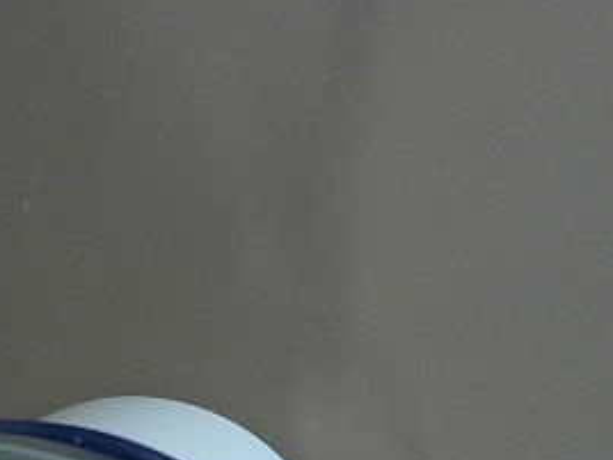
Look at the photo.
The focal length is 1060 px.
<question>How far into the scene is the spot at pixel (190,456), counting from the camera? Answer in a sentence.</question>
<answer>The distance between the lens and the spot at pixel (190,456) is 22.8 cm.</answer>
<question>How far into the scene is the spot at pixel (195,321), counting from the camera? Answer in a sentence.</question>
<answer>The distance between the lens and the spot at pixel (195,321) is 24.8 cm.</answer>
<question>How far into the scene is the spot at pixel (577,161), counting from the camera? Answer in a sentence.</question>
<answer>The distance between the lens and the spot at pixel (577,161) is 24.7 cm.</answer>
<question>How far into the scene is the spot at pixel (35,280), counting from the camera? Answer in a sentence.</question>
<answer>The distance between the lens and the spot at pixel (35,280) is 25.0 cm.</answer>
<question>How far into the scene is the spot at pixel (74,365), counting from the camera? Answer in a sentence.</question>
<answer>The distance between the lens and the spot at pixel (74,365) is 24.9 cm.</answer>
<question>How far into the scene is the spot at pixel (72,181), counting from the camera? Answer in a sentence.</question>
<answer>The distance between the lens and the spot at pixel (72,181) is 25.1 cm.</answer>
<question>Camera-to-spot at pixel (10,5) range? Answer in a sentence.</question>
<answer>The distance from the camera to the spot at pixel (10,5) is 25.4 cm.</answer>
<question>Can you measure the spot at pixel (195,321) to the spot at pixel (72,181)? Answer in a sentence.</question>
<answer>The real-world distance between the spot at pixel (195,321) and the spot at pixel (72,181) is approximately 4.4 cm.</answer>
